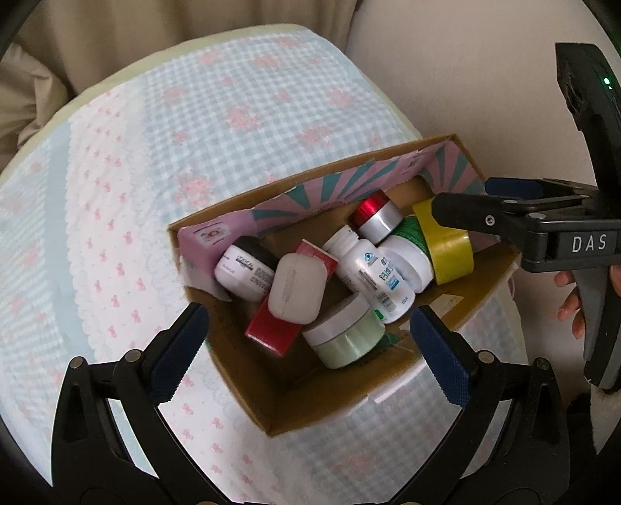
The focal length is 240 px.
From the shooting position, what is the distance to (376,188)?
0.246 m

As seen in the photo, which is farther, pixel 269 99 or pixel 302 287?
pixel 269 99

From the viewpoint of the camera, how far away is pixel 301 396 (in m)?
0.162

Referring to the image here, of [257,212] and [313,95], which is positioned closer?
[257,212]

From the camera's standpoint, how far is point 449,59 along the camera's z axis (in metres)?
0.324

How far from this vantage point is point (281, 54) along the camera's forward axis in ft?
1.022

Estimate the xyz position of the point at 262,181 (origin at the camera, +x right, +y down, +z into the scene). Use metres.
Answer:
(-0.052, -0.062, 0.251)

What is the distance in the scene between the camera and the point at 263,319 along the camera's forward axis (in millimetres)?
176

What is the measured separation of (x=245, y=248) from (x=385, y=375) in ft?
0.465

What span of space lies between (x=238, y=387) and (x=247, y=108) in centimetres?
30.6

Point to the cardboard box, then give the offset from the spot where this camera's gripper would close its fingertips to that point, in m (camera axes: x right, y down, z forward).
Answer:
[311,412], offset (0.000, 0.083, 0.001)

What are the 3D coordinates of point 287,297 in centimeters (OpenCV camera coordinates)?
(-1.7, 4.0, 16.4)

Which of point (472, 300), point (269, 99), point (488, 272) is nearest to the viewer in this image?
point (472, 300)

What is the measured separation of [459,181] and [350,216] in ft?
0.463

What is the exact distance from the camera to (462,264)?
0.595ft

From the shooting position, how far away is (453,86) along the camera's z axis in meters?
0.362

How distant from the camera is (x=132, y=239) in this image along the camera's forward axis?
21.2 cm

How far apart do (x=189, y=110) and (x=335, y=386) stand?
35.6 cm
